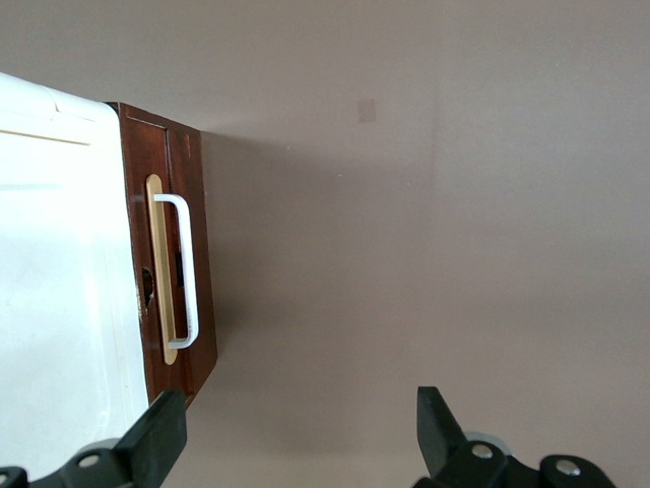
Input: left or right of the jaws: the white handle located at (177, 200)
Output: Left
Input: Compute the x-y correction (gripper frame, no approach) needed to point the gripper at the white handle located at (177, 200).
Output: Left by 14 centimeters, up by 6 centimeters
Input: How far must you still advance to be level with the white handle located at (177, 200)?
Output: About 26 centimeters
